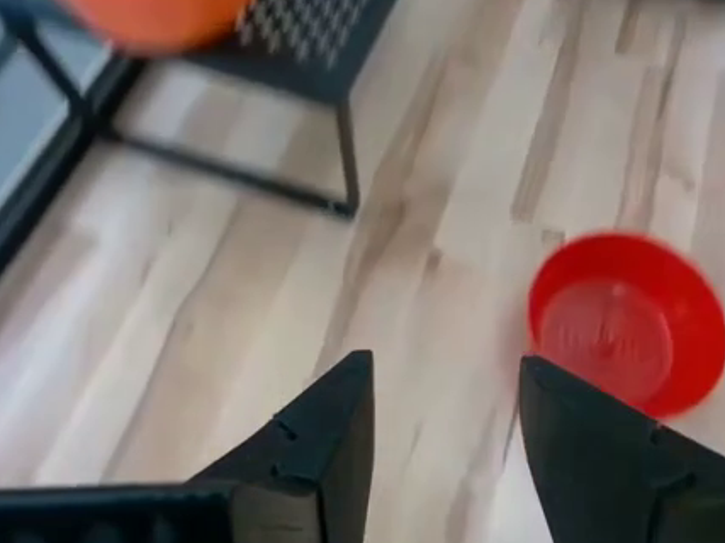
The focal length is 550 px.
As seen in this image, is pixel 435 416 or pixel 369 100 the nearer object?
pixel 435 416

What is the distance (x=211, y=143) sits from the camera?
0.431m

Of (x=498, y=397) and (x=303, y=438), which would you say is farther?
(x=498, y=397)

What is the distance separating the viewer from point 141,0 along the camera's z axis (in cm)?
25.1

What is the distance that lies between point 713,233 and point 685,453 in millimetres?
383

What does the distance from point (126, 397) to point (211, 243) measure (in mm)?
116

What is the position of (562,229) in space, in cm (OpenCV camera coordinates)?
(14.4, -3.0, 38.6)

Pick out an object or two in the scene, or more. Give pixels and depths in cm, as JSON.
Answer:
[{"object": "red bowl", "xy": [629, 321], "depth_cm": 35.2}]

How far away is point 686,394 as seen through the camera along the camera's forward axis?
30.0cm

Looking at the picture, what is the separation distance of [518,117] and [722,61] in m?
0.187

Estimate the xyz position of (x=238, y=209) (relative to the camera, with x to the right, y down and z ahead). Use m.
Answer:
(-0.089, -0.045, 0.406)

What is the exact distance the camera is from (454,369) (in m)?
0.350

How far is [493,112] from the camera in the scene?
0.430 m

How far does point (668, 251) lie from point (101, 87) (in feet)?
1.381

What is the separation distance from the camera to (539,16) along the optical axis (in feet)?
1.534

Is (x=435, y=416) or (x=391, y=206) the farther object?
(x=391, y=206)

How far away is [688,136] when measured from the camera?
41.2cm

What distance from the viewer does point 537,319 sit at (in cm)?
34.6
